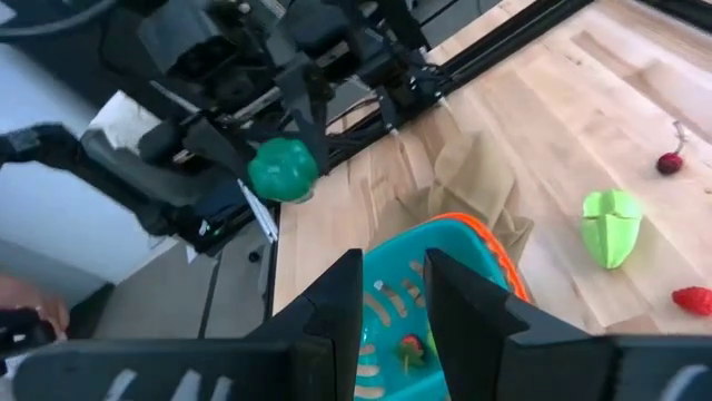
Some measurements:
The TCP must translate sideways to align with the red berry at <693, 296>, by 26.0 cm to the right.
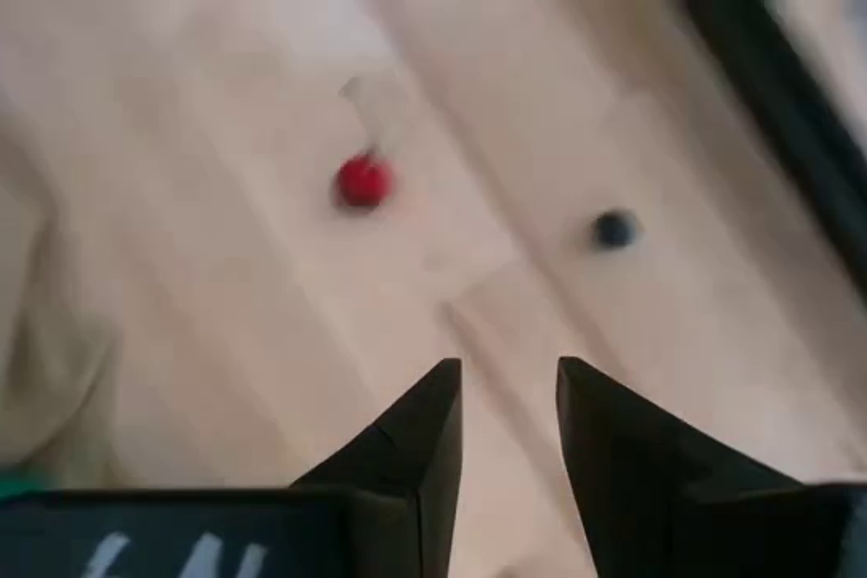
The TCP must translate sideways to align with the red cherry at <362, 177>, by 5.3 cm to the left.
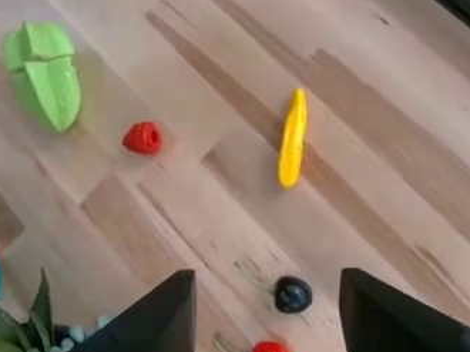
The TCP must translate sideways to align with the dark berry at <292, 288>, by 2.9 cm to the right.
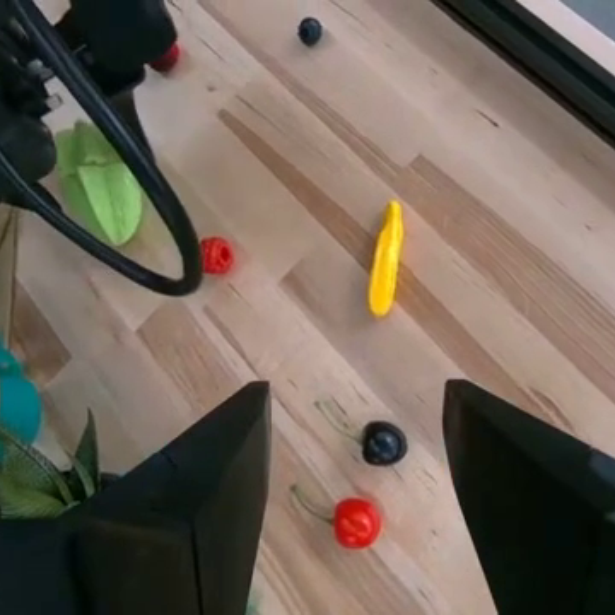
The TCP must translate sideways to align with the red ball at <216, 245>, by 6.7 cm to the left.
